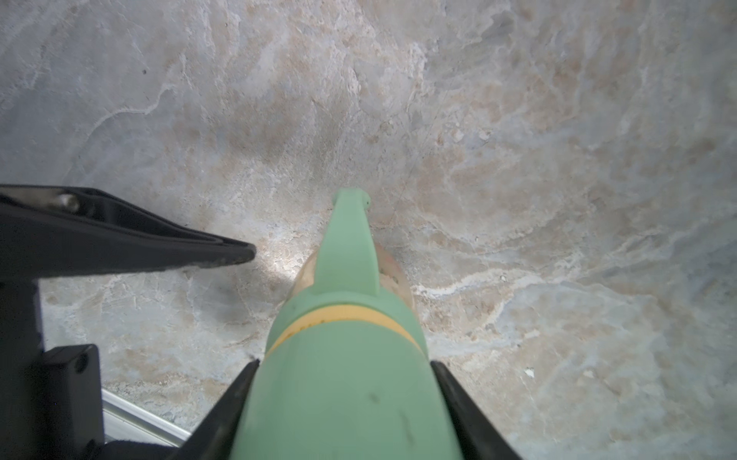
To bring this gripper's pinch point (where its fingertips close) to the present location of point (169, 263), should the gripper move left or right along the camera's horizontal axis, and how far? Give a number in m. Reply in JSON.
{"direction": "left", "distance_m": 0.064}

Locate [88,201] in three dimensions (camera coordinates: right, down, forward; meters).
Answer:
(-0.103, -0.010, 0.100)

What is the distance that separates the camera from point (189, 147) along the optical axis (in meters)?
0.168

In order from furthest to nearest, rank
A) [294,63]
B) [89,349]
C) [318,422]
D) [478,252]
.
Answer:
[478,252] → [294,63] → [89,349] → [318,422]

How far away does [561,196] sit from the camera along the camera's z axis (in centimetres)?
17.1

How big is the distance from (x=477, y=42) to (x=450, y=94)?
0.100 ft

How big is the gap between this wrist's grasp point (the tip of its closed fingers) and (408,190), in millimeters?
113

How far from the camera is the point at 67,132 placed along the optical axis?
167 millimetres

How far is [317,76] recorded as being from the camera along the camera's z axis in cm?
15.9

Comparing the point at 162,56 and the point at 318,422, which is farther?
the point at 162,56

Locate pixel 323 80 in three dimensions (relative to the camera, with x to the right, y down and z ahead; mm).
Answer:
(-18, -86, 160)

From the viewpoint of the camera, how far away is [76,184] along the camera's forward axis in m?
0.174

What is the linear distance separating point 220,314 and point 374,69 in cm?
18.8

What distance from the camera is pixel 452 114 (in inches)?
6.40

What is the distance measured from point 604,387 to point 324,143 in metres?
0.268

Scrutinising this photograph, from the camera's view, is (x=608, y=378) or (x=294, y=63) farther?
(x=608, y=378)

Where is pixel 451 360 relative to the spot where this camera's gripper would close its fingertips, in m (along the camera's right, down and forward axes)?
(0.074, 0.040, 0.098)

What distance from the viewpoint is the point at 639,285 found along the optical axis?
0.181 metres

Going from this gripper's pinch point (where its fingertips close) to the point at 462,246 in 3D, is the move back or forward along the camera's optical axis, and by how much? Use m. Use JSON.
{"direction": "forward", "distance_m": 0.083}

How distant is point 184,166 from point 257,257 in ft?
0.239

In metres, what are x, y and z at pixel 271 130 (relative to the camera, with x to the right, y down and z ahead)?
(-0.052, -0.059, 0.166)

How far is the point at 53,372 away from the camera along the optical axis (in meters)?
0.103

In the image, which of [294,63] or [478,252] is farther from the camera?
[478,252]

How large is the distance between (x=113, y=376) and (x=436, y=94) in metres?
0.303

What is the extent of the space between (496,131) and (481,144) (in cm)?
1.1

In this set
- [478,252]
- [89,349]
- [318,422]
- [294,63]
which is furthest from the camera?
[478,252]

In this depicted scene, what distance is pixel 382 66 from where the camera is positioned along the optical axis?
158mm
